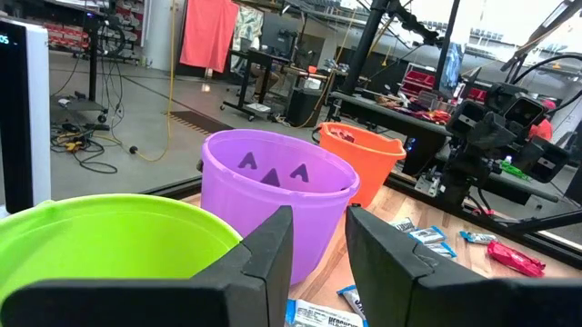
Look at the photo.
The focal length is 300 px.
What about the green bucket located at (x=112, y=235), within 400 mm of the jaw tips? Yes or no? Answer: Yes.
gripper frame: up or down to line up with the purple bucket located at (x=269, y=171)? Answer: Down.
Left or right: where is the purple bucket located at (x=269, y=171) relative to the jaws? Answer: Left.
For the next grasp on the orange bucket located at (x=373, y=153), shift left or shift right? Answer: Right.
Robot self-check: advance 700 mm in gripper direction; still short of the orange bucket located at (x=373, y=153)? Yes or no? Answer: No.
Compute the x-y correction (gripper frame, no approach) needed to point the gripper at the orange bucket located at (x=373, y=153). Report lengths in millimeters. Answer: Right: 117 mm; down: 88 mm.
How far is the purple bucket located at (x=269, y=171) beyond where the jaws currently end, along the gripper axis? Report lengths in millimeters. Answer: Approx. 291 mm.
